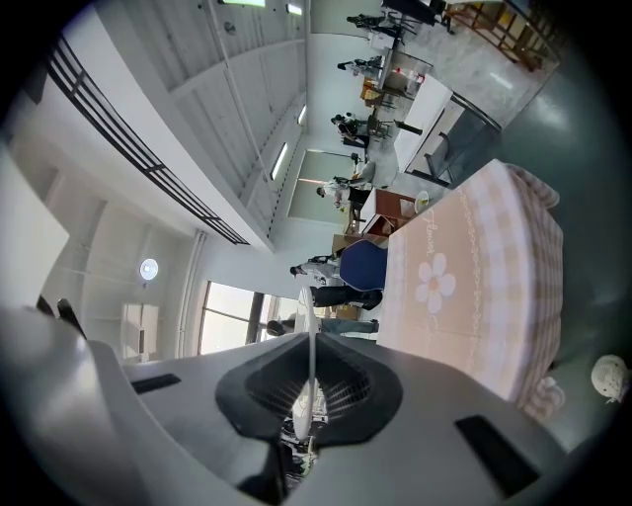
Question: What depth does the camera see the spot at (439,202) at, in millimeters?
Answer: 387

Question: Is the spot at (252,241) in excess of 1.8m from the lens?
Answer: Yes.

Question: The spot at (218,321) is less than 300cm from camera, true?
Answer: No.

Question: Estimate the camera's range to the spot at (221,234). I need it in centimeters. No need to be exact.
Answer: 350

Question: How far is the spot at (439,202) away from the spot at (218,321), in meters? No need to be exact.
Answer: 5.30

